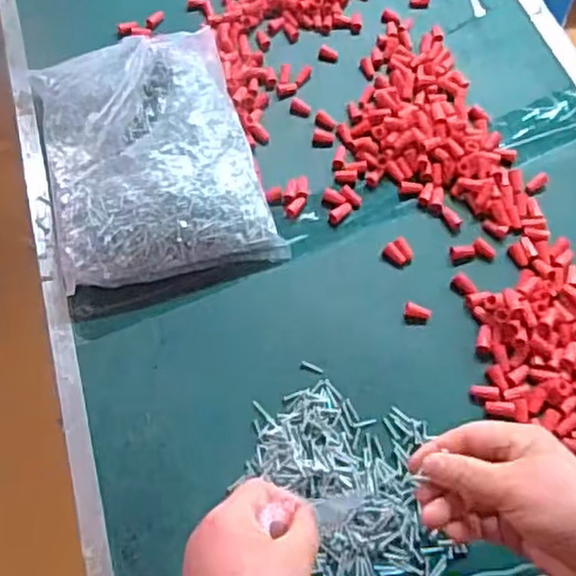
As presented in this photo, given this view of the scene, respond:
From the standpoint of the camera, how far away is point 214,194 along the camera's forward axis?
24.25 inches

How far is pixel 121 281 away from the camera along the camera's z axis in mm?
608

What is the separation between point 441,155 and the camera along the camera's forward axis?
0.68m

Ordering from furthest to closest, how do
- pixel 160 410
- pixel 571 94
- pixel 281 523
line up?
pixel 571 94 > pixel 160 410 > pixel 281 523

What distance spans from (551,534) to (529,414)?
0.626ft

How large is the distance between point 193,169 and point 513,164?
1.076 ft

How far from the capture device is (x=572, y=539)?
418 mm

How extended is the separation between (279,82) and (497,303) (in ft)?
1.03

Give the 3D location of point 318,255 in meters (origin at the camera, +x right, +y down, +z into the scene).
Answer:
(0.027, -0.034, 0.655)

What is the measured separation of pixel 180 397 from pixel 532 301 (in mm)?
319

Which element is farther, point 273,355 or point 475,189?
point 475,189

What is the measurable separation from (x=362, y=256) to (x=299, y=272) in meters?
0.06

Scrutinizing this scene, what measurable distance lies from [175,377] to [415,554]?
232mm

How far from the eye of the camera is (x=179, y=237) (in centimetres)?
60.5

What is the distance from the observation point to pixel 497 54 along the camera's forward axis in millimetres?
756

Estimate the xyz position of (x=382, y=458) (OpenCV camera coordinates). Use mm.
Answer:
(73, 134, 584)

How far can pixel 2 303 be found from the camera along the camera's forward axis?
51.91 inches

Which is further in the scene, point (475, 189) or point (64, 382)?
point (475, 189)

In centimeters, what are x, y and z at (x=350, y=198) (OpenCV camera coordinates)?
(5.9, -9.0, 67.2)

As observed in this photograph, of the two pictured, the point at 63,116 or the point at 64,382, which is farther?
the point at 63,116

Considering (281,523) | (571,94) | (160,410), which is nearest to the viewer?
(281,523)

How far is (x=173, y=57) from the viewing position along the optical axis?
64.1 cm

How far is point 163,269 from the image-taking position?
615 millimetres
